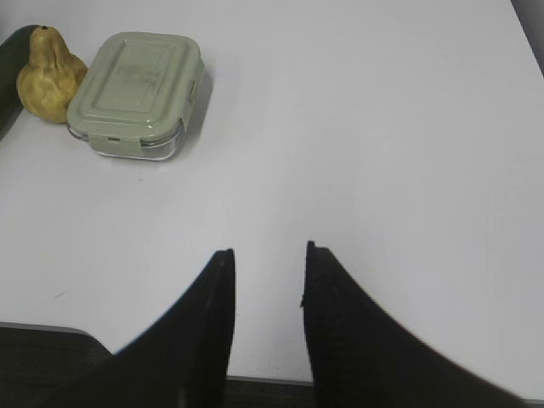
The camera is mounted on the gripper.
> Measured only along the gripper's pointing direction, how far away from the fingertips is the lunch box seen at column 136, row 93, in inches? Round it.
11 inches.
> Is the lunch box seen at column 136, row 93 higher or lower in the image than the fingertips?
Higher.
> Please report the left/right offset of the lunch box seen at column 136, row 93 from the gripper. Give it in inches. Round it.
5 inches left.
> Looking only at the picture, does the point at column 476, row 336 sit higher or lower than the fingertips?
Lower.
